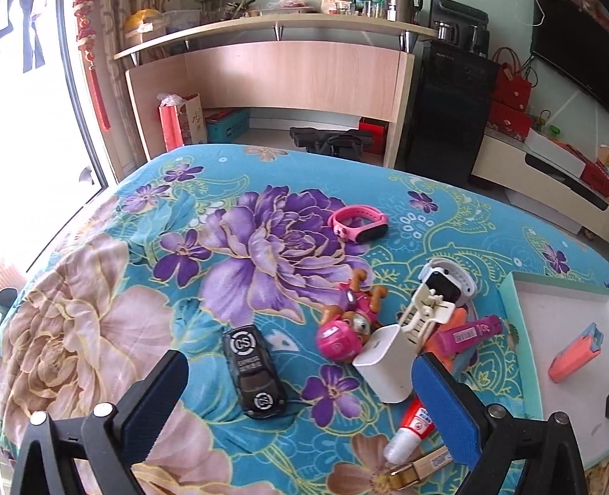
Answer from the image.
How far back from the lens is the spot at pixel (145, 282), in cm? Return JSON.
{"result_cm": 24.0}
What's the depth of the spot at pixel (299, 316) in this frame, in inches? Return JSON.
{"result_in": 8.8}
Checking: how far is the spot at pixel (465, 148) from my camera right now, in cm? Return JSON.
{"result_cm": 103.5}
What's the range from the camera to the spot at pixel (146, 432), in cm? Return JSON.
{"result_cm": 6.0}
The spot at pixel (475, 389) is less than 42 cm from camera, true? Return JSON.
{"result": true}
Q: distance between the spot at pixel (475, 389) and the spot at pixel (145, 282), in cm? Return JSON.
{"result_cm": 32.9}
